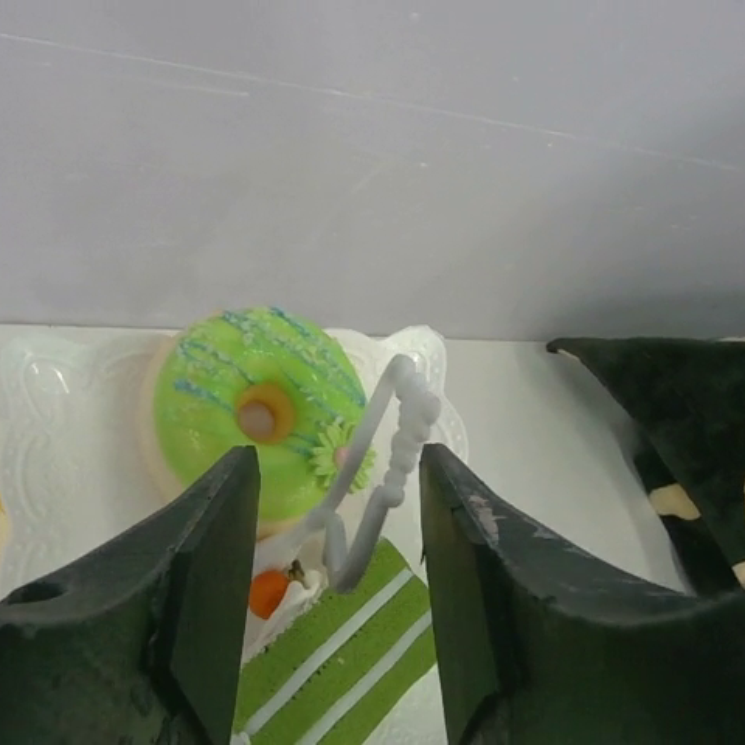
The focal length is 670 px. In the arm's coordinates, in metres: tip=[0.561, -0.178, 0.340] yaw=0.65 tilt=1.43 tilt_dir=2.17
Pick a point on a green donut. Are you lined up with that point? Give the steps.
Green donut: at (247, 404)
Spot straight below the gripper: (291, 516)
Offset right in the picture ≈ -0.014 m
Offset up in the picture ≈ 0.032 m
Picture right, in the arm's axes = (cos(yaw), sin(yaw)) = (cos(0.65), sin(0.65)) = (0.796, 0.605)
Picture up, in the arm's axes = (-sin(yaw), cos(yaw)) = (-0.605, 0.796)
Move = offset right * picture right + offset up * picture up = -0.014 * (0.796, 0.605) + 0.032 * (-0.605, 0.796) = (-0.031, 0.017) m
Goal = tip + move = (0.561, -0.178) + (-0.031, 0.017) = (0.530, -0.161) m
Length of the move = sqrt((-0.031)^2 + 0.017^2) = 0.035 m
Lined up (within 0.02 m)? 0.035 >= 0.02, so no
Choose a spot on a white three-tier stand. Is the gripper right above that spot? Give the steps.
White three-tier stand: at (51, 404)
Spot straight below the gripper: (291, 516)
Offset right in the picture ≈ -0.068 m
Offset up in the picture ≈ 0.031 m
Picture right, in the arm's axes = (cos(yaw), sin(yaw)) = (cos(0.65), sin(0.65)) = (0.796, 0.605)
Picture up, in the arm's axes = (-sin(yaw), cos(yaw)) = (-0.605, 0.796)
Move = offset right * picture right + offset up * picture up = -0.068 * (0.796, 0.605) + 0.031 * (-0.605, 0.796) = (-0.073, -0.016) m
Goal = tip + move = (0.561, -0.178) + (-0.073, -0.016) = (0.488, -0.194) m
Length of the move = sqrt((-0.073)^2 + (-0.016)^2) = 0.075 m
Lined up (within 0.02 m)? 0.075 >= 0.02, so no
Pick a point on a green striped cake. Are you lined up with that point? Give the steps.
Green striped cake: at (377, 637)
Spot straight below the gripper: (291, 516)
Offset right in the picture ≈ 0.029 m
Offset up in the picture ≈ -0.028 m
Picture right, in the arm's axes = (cos(yaw), sin(yaw)) = (cos(0.65), sin(0.65)) = (0.796, 0.605)
Picture up, in the arm's axes = (-sin(yaw), cos(yaw)) = (-0.605, 0.796)
Move = offset right * picture right + offset up * picture up = 0.029 * (0.796, 0.605) + (-0.028) * (-0.605, 0.796) = (0.040, -0.005) m
Goal = tip + move = (0.561, -0.178) + (0.040, -0.005) = (0.601, -0.183) m
Length of the move = sqrt(0.040^2 + (-0.005)^2) = 0.040 m
Lined up (within 0.02 m)? 0.040 >= 0.02, so no
